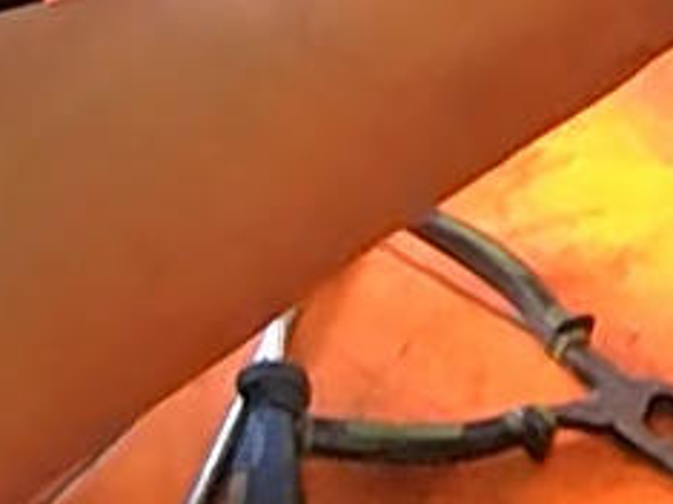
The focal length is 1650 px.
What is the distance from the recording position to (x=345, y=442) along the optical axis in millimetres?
642

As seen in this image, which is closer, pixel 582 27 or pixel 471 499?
pixel 582 27

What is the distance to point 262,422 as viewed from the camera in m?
0.636

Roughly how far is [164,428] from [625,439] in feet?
0.601

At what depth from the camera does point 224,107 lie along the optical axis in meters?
0.231

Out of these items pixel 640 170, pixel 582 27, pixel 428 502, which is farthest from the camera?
pixel 640 170

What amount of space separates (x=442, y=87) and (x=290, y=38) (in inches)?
0.84

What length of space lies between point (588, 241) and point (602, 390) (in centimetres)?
9.1

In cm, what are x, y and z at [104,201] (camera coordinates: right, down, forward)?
(-3.4, -0.7, 24.2)

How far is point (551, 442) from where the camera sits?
0.669 m

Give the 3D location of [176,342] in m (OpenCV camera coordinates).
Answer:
(-0.025, 0.014, 0.251)

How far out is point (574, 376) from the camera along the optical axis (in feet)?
2.269

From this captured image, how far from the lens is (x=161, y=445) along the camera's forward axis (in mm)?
663

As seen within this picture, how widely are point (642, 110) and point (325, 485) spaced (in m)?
0.255

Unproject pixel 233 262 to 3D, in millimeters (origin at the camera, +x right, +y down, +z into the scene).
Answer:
(-15, 1, 241)

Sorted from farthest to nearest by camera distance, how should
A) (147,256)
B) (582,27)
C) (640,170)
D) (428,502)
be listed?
1. (640,170)
2. (428,502)
3. (147,256)
4. (582,27)

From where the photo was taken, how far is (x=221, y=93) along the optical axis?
231 mm

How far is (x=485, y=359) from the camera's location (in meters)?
0.697

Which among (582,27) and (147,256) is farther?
(147,256)

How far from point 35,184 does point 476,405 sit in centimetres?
45.3

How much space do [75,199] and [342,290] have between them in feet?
1.582

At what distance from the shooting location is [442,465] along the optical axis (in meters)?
0.657
